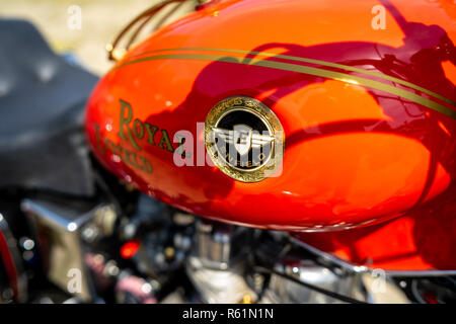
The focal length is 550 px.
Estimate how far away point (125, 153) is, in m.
0.662
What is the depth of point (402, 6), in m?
0.562
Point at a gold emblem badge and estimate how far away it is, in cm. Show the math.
Position in the image: (244, 139)
Opposite edges: (220, 101), (270, 176)
Apparent size = √((270 − 220)² + (176 − 101)²) = 90 px
Real size ≈ 9.3 cm
Depth = focal length × real size ÷ apparent size = 550 × 9.3 ÷ 90 = 56.8 cm
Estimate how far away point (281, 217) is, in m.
0.589
